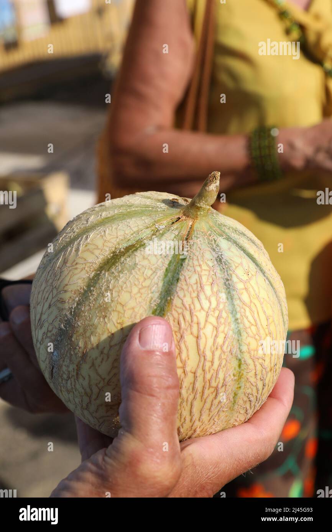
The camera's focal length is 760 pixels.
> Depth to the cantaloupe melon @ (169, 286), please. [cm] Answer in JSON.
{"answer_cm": 38.7}
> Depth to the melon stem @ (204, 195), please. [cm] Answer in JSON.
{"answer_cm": 40.0}
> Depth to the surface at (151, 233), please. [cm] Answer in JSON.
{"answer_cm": 40.4}
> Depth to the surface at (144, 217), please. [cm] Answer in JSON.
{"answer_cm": 41.3}
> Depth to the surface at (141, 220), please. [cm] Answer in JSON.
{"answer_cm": 41.1}
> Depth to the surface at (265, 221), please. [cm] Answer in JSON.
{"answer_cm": 57.7}
